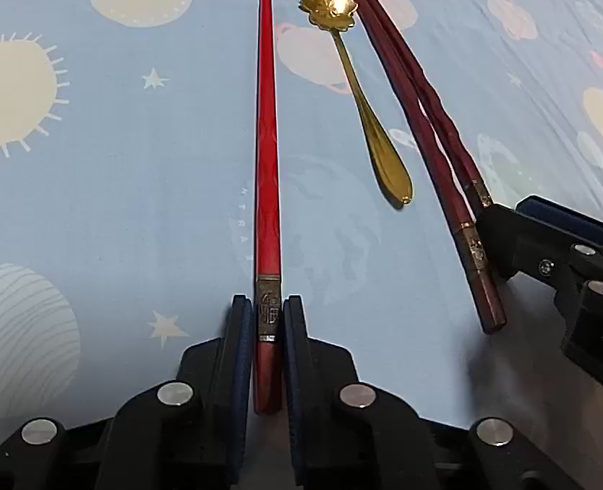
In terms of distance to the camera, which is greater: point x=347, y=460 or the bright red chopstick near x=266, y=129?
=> The farther one is the bright red chopstick near x=266, y=129.
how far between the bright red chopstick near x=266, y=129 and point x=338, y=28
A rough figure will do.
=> About 0.07m apart.
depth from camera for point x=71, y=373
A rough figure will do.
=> Approximately 0.11m.
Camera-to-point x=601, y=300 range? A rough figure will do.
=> 0.09m from the camera.
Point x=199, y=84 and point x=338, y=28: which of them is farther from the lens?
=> Farther: point x=338, y=28
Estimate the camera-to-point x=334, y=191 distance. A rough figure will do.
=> I'd estimate 0.15m.
